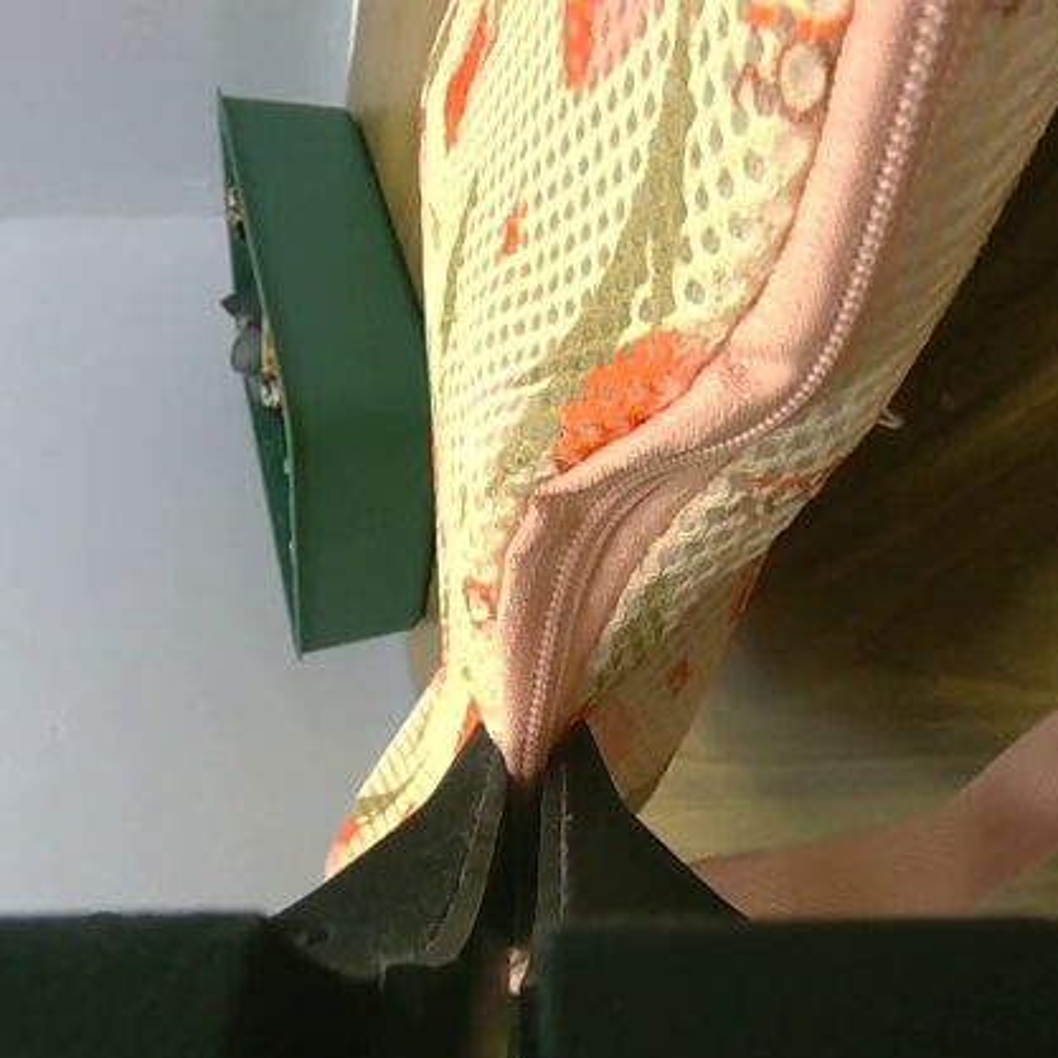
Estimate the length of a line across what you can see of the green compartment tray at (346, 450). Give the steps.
Physical size ~ 32.8 cm
Opposite edges: (303, 105), (368, 634)
Size in pixels = sqrt((368 - 303)**2 + (634 - 105)**2) = 533 px
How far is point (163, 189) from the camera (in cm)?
75.7
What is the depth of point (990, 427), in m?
0.171
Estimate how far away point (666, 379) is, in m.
0.107
